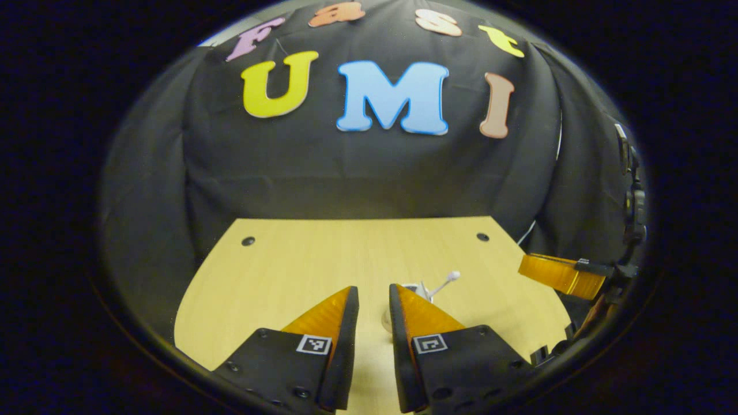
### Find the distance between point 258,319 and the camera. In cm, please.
Close to 31.2 centimeters.

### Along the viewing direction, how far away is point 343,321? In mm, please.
I'd say 89 millimeters.

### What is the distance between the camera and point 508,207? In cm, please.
75.6 centimeters or so.

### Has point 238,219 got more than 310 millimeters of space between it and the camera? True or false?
True.

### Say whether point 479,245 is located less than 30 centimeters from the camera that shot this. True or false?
False.

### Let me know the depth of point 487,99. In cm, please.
It's 47.1 centimeters away.

